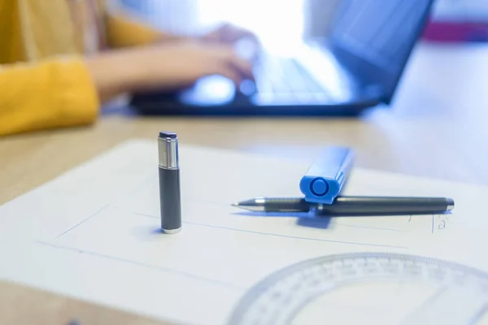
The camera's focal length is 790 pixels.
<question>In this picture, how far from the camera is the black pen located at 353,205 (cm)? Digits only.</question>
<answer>44</answer>
